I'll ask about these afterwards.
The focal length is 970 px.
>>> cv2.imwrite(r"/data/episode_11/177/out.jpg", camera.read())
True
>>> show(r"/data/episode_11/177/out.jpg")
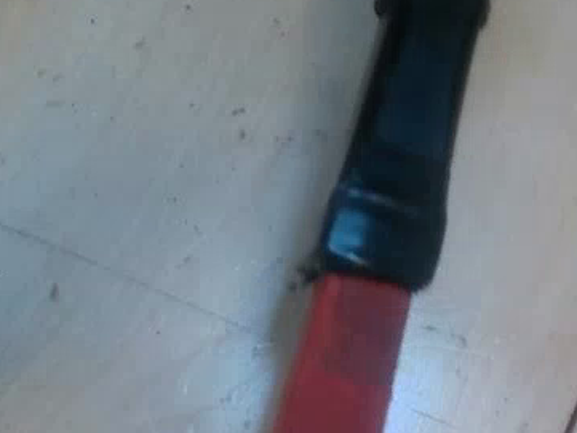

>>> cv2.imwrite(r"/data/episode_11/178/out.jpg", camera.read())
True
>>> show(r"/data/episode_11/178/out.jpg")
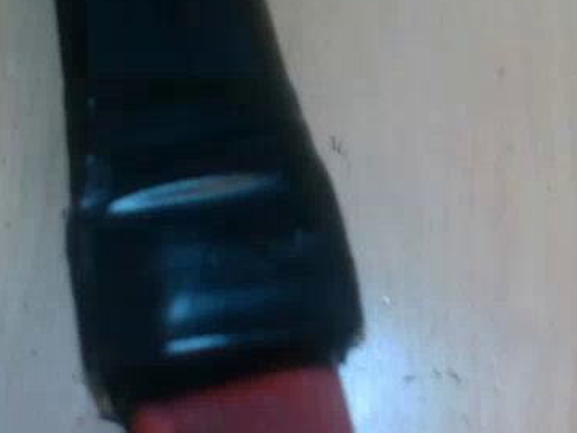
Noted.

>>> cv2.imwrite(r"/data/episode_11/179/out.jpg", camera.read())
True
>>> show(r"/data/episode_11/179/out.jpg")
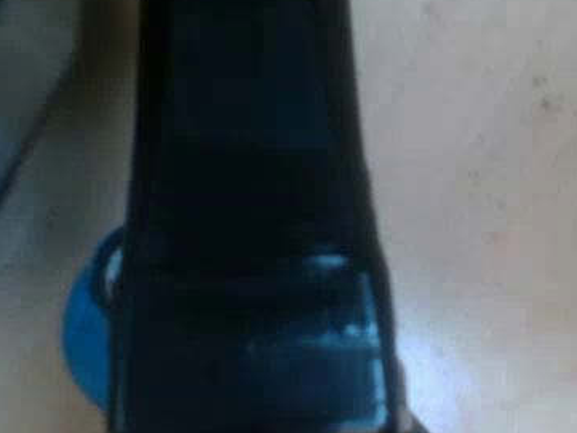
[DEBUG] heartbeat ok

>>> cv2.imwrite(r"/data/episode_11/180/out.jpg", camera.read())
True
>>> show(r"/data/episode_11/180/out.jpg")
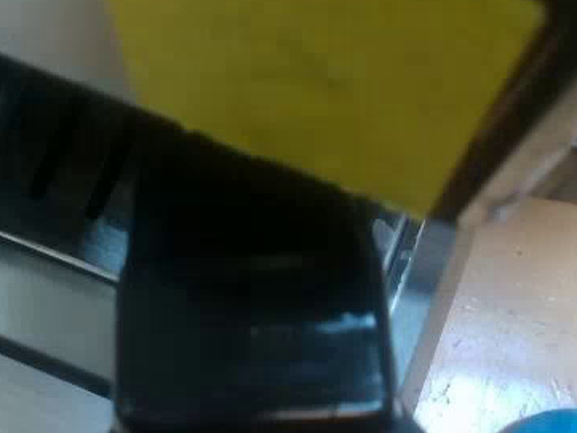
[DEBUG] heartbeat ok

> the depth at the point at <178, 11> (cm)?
6.3 centimetres
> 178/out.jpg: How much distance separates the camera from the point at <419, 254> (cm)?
22.0 centimetres
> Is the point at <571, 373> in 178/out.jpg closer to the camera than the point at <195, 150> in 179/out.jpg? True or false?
false
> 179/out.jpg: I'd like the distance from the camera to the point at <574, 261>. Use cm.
26.8 centimetres
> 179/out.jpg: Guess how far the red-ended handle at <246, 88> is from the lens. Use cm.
9.6 centimetres
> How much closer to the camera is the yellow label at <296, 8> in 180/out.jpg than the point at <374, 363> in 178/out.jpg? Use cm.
15.4 centimetres
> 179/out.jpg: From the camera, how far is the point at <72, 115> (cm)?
26.9 centimetres
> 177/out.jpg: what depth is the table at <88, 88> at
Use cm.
29.3 centimetres
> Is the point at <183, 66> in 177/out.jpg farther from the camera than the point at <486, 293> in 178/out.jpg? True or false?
true
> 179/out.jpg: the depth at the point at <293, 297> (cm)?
9.0 centimetres
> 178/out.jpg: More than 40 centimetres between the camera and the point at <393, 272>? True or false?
false
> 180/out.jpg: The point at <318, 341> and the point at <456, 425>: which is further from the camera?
the point at <456, 425>
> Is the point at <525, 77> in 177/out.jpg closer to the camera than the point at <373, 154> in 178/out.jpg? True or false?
false
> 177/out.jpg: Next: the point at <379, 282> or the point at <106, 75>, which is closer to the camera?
the point at <379, 282>
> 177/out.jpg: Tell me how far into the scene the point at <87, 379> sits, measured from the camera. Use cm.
27.0 centimetres
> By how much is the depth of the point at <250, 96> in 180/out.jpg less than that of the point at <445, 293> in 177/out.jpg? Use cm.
21.5 centimetres
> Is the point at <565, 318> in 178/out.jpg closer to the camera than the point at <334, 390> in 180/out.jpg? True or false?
false
